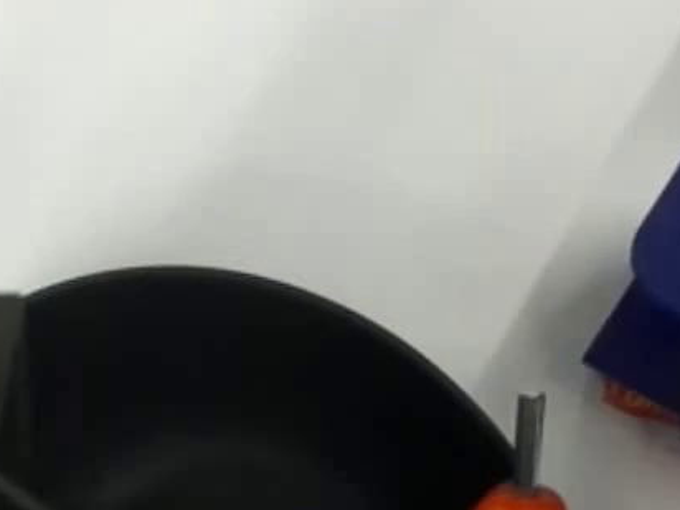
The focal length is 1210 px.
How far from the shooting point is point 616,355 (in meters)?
0.257

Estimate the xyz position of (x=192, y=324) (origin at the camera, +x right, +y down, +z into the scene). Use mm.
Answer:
(-36, 17, 294)

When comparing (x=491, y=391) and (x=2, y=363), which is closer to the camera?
(x=2, y=363)

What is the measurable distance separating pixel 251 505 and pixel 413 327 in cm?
6.2

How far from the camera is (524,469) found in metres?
0.272

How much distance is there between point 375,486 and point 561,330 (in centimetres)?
5.9

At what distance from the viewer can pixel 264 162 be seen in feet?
1.095

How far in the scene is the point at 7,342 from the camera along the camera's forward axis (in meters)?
0.131

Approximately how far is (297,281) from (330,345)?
4.1 cm

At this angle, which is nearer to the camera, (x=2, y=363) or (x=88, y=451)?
(x=2, y=363)

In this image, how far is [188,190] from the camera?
1.113ft

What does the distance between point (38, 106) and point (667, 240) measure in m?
0.200

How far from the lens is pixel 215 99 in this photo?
342 mm

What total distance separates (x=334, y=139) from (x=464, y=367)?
7.1 cm

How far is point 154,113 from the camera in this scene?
0.347 m

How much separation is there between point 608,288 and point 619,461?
0.135 feet

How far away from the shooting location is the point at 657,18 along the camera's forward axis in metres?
0.310

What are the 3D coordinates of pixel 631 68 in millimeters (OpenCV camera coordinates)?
(69, -45, 309)

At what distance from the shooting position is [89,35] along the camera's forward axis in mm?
358

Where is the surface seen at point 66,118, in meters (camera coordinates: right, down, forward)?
(-0.082, -0.041, 0.355)
